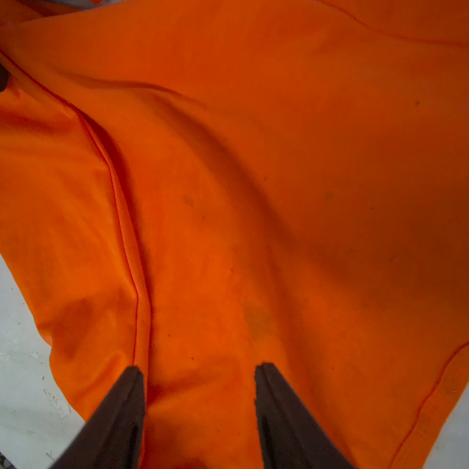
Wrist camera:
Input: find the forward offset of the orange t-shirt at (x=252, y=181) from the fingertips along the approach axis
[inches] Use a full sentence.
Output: The approach depth from the fingertips to the orange t-shirt at (x=252, y=181) is about 4.5 inches.
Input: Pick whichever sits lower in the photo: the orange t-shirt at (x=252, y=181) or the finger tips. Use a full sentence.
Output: In the photo, the finger tips appear lower than the orange t-shirt at (x=252, y=181).
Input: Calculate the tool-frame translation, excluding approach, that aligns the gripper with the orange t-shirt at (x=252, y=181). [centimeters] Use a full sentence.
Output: It's 3.6 centimeters right and 3.4 centimeters up in the gripper's frame.
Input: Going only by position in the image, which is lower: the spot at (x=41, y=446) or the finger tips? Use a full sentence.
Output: In the image, the spot at (x=41, y=446) appears lower than the finger tips.
